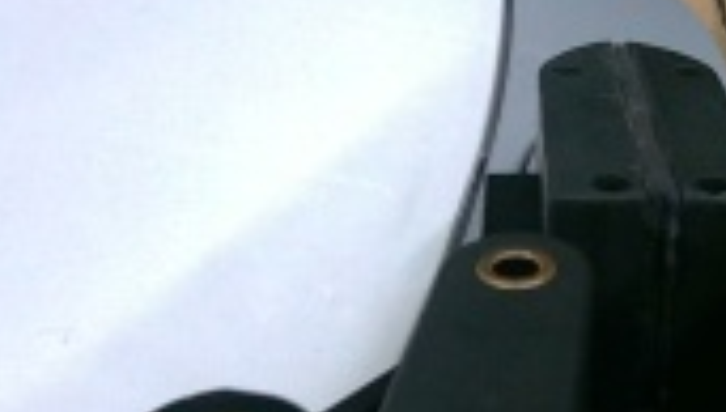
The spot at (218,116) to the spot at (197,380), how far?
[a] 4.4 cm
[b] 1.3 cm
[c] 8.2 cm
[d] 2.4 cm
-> a
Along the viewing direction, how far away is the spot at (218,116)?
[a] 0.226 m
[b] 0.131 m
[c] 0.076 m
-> b
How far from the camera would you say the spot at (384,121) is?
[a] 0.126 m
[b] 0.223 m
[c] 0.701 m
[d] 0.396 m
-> a
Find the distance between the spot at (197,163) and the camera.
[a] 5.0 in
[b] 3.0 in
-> a
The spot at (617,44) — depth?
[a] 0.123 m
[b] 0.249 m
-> a
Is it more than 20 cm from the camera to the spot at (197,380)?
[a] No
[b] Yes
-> a
